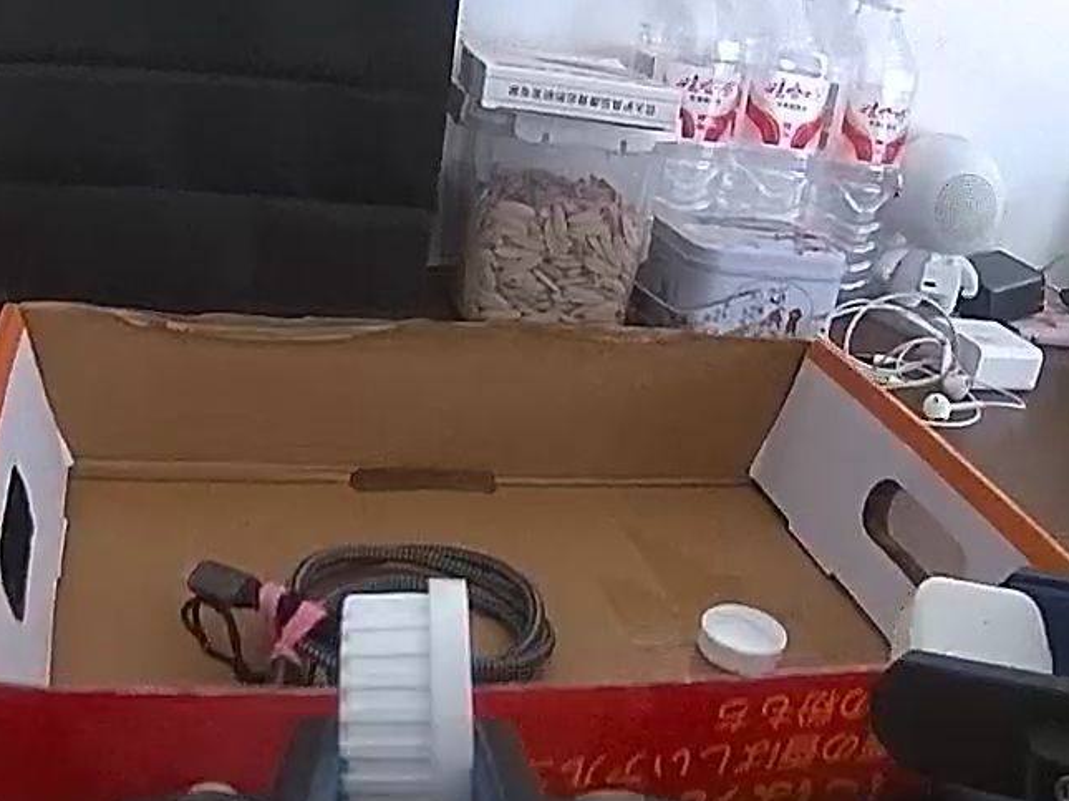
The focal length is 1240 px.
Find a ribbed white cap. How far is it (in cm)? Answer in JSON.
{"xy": [405, 725], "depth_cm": 14.2}
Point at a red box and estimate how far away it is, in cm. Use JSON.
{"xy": [799, 758], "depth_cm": 29.5}
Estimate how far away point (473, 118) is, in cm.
63.0
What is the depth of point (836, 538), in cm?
46.4
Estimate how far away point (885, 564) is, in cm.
43.2
